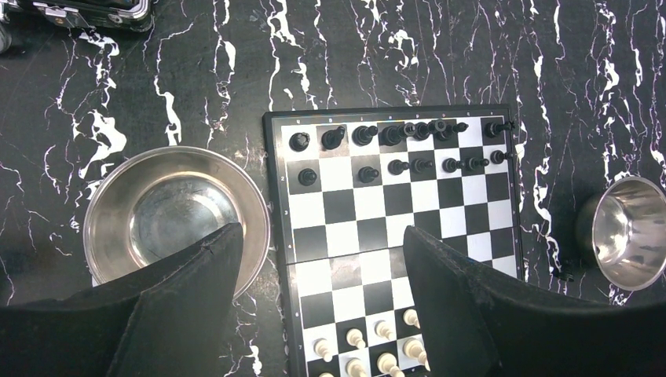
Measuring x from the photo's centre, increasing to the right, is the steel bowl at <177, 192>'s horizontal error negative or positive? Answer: negative
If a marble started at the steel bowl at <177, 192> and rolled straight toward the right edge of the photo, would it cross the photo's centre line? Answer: yes
